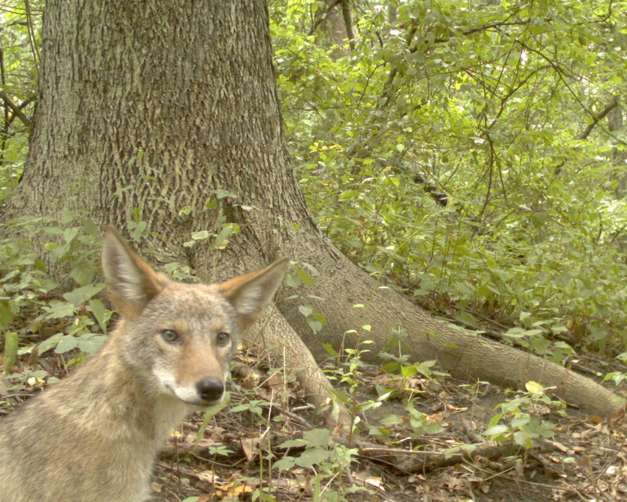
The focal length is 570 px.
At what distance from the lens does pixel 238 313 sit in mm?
3553

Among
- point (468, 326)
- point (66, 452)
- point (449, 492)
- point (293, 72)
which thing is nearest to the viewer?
point (66, 452)

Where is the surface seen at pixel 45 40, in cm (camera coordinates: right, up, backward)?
(-259, 203, -552)

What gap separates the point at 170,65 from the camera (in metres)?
5.22

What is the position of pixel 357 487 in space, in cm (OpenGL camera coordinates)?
(25, -135, -326)

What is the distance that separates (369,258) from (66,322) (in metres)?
3.66

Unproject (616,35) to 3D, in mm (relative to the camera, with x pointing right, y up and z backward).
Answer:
(4311, 3064, -8133)

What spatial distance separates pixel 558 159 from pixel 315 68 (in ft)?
13.3

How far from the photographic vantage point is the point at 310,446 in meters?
3.71

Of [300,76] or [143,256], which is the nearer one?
[143,256]

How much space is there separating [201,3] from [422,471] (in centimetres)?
447

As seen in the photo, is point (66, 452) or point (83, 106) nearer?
point (66, 452)

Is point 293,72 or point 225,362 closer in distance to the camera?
point 225,362

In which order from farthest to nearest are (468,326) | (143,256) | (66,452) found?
(468,326)
(143,256)
(66,452)

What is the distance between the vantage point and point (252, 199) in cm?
559

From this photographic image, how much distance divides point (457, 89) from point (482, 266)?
9.43 feet

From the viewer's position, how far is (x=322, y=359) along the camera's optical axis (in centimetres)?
575

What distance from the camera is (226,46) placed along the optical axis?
539cm

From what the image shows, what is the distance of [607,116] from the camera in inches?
680

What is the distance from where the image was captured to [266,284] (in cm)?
360

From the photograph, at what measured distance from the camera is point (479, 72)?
8.27 metres

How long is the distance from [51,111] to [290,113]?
15.0 ft

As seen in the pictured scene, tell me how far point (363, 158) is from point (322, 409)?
15.7ft
